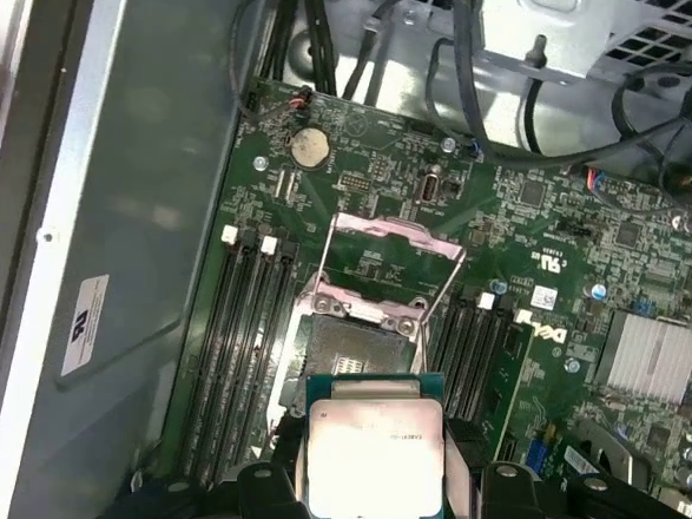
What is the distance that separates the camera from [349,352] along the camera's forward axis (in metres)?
0.256

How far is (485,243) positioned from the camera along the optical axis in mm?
256

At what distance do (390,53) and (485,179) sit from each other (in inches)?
3.52

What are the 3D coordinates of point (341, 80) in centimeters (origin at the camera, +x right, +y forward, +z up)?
(-0.3, 26.4, 10.1)

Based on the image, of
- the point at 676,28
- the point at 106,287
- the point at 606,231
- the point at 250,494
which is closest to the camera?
the point at 250,494

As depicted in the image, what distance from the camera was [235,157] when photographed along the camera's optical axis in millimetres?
251

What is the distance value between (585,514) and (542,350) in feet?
0.565

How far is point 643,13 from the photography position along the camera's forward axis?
20.9 centimetres

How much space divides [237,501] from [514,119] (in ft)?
0.797

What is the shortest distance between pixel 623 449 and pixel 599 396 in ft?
0.209

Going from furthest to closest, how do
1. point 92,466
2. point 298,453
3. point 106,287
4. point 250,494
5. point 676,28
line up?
point 676,28
point 92,466
point 106,287
point 298,453
point 250,494

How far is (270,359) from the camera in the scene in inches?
10.11

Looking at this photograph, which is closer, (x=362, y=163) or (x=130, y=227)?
(x=130, y=227)

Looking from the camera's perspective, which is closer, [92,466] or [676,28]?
[92,466]

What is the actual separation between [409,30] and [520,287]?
0.157 meters

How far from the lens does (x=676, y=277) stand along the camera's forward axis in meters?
0.258

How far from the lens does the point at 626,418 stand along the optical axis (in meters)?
0.264

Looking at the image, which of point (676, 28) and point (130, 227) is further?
point (676, 28)

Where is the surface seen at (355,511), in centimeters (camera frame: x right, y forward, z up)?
(0.3, 14.4, -7.8)

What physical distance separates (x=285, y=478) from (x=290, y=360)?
156mm

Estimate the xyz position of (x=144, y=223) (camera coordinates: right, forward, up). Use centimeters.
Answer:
(-7.3, 16.8, 1.3)

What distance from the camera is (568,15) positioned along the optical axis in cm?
16.7

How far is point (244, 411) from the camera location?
25.8 cm
